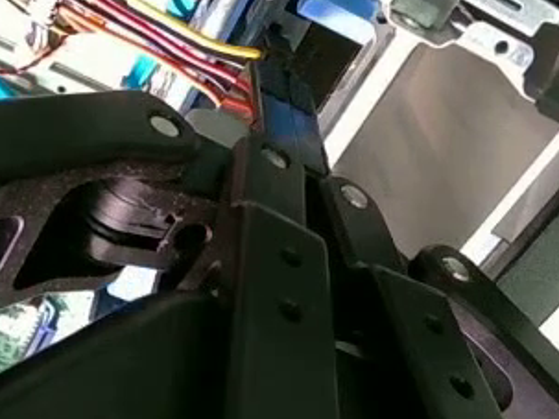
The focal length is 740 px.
Input: Which has the larger distance to the camera, the spot at [449, 141] or the blue-edged disk at [329, 52]?
Output: spot at [449, 141]
Input: Can you tell me whether the spot at [176, 144] or the spot at [552, 113] is closer to the camera?
Output: spot at [176, 144]
Input: How far away from the viewer does the spot at [375, 191] sit in m?
Output: 0.30
Input: Tell me the distance from the camera to the spot at [312, 39]. Use m.
Output: 0.16
Input: what is distance of the spot at [251, 4] to the camera
Use m.
Output: 0.17
Input: Could you estimate how far the spot at [37, 181] is from the camera in m?
Output: 0.09
